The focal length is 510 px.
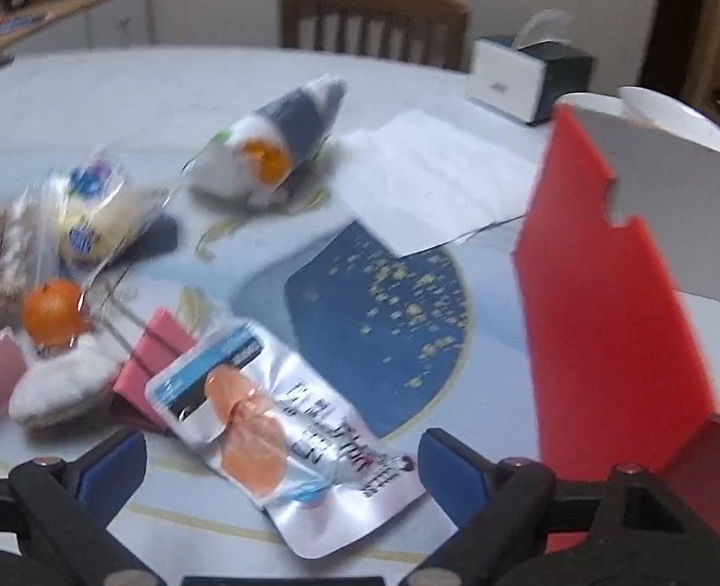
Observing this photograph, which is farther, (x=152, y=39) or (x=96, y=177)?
(x=152, y=39)

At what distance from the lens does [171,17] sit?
115.7 cm

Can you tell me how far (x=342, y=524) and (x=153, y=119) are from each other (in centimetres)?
41.1

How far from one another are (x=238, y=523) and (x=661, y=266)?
0.584 ft

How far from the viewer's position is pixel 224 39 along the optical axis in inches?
47.18

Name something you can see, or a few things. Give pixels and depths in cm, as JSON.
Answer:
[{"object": "white paper sheet", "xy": [428, 182], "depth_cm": 38.1}, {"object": "silver snack pouch", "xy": [276, 438], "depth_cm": 19.5}, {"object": "open red box", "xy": [614, 299], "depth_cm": 17.8}]

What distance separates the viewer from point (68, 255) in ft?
0.84

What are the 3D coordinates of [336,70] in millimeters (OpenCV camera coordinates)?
(-21, -266, 577)

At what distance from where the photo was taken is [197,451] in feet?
0.64

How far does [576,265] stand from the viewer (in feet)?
0.72

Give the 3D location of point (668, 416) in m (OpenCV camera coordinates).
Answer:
(0.090, 0.034, 0.126)

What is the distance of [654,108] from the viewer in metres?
0.40

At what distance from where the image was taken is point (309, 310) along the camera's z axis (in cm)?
27.2

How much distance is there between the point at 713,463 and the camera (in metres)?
0.12

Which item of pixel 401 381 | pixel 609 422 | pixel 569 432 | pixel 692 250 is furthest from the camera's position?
pixel 692 250

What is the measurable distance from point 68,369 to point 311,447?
0.10m

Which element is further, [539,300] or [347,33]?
[347,33]

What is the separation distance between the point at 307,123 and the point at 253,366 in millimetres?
180
